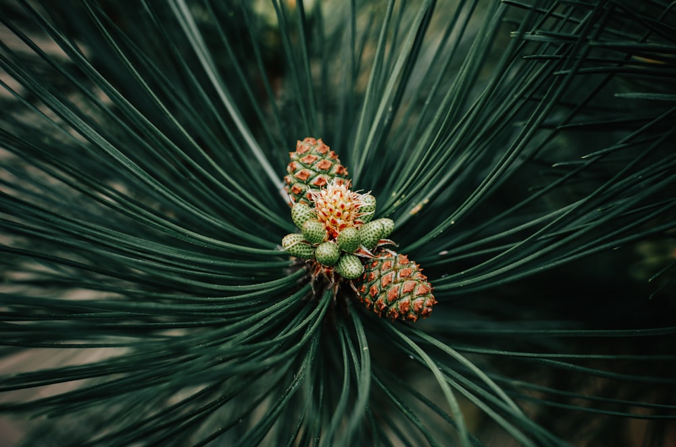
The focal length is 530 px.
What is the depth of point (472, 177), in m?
0.20
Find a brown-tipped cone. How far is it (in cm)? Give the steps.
Location: (395, 287)
Opposite edges: (364, 269), (431, 310)
Span in pixels = sqrt((431 - 364)**2 + (310 - 269)**2) = 79 px
Real span ~ 2.3 cm
Distance from the camera = focal length * real span / span in pixels = 530 * 2.3 / 79 = 15.4 cm
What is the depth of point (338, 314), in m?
0.18
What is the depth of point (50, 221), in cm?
13.0
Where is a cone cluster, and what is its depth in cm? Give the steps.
Location: (349, 236)
Opposite edges: (290, 152), (416, 320)
Span in pixels = sqrt((416 - 290)**2 + (320 - 152)**2) = 210 px
Real span ~ 6.4 cm
Distance from the camera = focal length * real span / span in pixels = 530 * 6.4 / 210 = 16.2 cm
